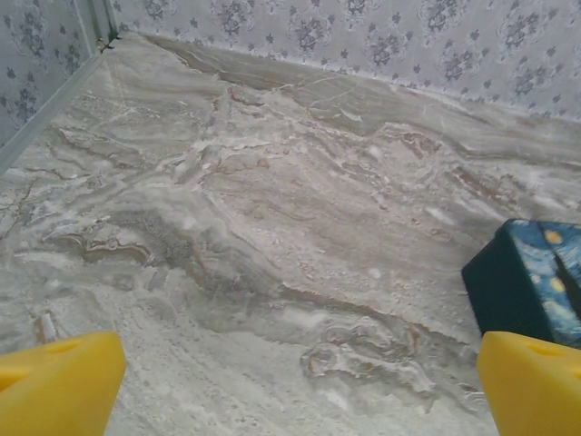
Prompt: How much farther from the camera is the spot at pixel 20,111 than the spot at pixel 51,298?
Response: Roughly 6.4 in farther from the camera.

Prompt: Which of the spot at pixel 276,341 and the spot at pixel 260,204 is at the greater distance from the camera?
Response: The spot at pixel 260,204 sits farther back.

Prompt: What's the z-distance of the spot at pixel 238,233 from the camera?
Response: Somewhere near 13.1 in.

Prompt: what depth is the spot at pixel 354,210 at
Response: I'd say 14.6 in.

